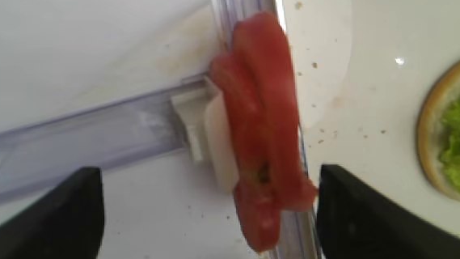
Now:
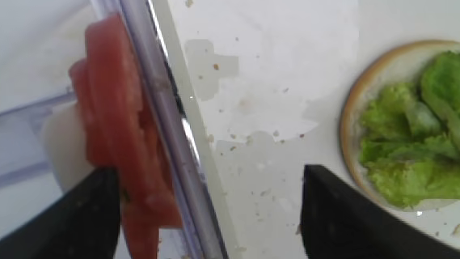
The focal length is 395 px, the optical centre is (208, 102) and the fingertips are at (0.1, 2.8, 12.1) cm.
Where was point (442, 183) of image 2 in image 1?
out of view
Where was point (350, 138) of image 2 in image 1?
[430, 135]
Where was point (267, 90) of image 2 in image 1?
[357, 88]
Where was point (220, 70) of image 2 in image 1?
[318, 68]
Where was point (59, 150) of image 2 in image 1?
[215, 135]
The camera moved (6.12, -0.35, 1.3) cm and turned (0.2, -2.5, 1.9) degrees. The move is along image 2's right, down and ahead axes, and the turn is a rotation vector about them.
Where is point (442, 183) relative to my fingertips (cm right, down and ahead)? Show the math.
In image 1: out of view, so can't triangulate
Depth by eye ≈ 20.6 cm
Right of the camera = (x - centre x) × depth / focal length = (442 - 208) × 20.6 / 395 = 12.2 cm
Down from the camera = (y - centre y) × depth / focal length = (183 - 102) × 20.6 / 395 = 4.2 cm
Offset = (right, down, depth) - fingertips = (12.2, 4.2, 20.6) - (0.1, 2.8, 12.1) = (12.1, 1.4, 8.5) cm
Is that point where the fingertips would close? no
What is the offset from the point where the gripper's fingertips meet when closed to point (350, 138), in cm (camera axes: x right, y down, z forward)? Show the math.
In image 1: (430, 135)
Lens distortion: small
Corrected for the turn = (430, 135) rotated by (-0.2, 2.5, -1.9) degrees = (454, 129)
Shift in x = 454 - 350 = 104 px
Pixels from centre = 454 - 208 = 246 px
Depth = (focal length × move right - pixels from centre × move ahead) / shift = (395 × 6.12 - 246 × 1.3) / 104 = (2417.4 - 319.8) / 104 = 2097.6 / 104 = 20.2 cm
Right of the camera = (x - centre x) × depth / focal length = (350 - 208) × 20.2 / 395 = 7.3 cm
Down from the camera = (y - centre y) × depth / focal length = (138 - 102) × 20.2 / 395 = 1.8 cm
Offset = (right, down, depth) - fingertips = (7.3, 1.8, 20.2) - (0.1, 2.8, 12.1) = (7.2, -1.0, 8.1) cm
Is that point where the fingertips would close? no
